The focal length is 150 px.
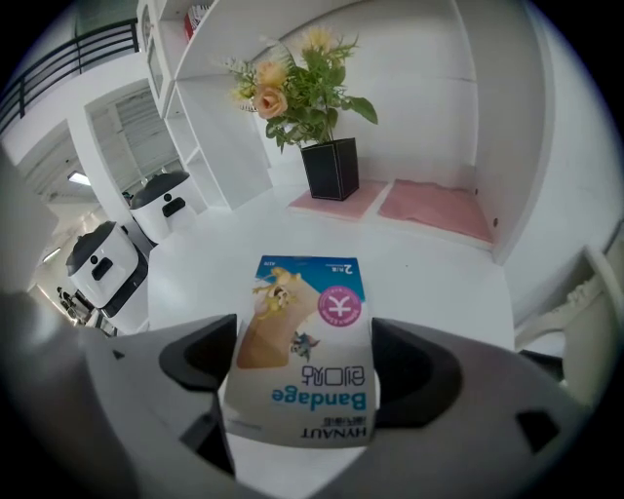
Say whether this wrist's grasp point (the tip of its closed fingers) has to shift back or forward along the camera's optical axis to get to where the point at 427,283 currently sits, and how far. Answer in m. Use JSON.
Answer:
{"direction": "forward", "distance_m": 0.031}

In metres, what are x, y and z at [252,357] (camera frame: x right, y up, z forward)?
(-0.031, -0.063, 0.072)

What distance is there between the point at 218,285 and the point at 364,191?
1.199 ft

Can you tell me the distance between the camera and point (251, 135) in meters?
0.479

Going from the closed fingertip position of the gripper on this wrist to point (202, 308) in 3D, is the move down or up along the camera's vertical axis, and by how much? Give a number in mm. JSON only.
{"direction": "down", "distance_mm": 40}

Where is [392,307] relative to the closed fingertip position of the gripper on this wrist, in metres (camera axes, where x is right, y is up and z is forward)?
(0.097, -0.007, 0.027)

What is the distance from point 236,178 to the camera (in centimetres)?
49.5

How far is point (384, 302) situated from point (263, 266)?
128mm

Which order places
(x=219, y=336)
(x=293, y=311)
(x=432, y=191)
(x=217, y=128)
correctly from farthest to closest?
(x=217, y=128), (x=432, y=191), (x=293, y=311), (x=219, y=336)

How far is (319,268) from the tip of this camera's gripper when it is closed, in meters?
0.043

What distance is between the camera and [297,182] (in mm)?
539

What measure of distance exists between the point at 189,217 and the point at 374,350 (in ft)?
4.049

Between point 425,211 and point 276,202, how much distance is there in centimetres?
38.8

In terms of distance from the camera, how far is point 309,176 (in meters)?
0.315

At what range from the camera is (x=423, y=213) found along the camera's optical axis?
0.213 metres

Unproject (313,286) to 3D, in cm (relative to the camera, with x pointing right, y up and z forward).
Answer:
(0.6, -2.5, 10.0)

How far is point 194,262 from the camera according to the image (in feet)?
1.009

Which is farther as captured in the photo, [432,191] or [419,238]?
[432,191]

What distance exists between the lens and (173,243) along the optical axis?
0.476 meters

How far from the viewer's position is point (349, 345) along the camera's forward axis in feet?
0.253

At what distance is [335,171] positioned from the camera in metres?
0.267

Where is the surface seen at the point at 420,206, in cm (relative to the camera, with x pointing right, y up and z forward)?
(21.8, 8.2, 23.0)

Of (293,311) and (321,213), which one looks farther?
(321,213)

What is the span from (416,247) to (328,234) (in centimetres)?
14.0

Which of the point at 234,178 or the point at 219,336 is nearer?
the point at 219,336

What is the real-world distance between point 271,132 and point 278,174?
15.18 inches

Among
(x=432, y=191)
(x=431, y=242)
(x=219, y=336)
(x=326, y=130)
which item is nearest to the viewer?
(x=219, y=336)
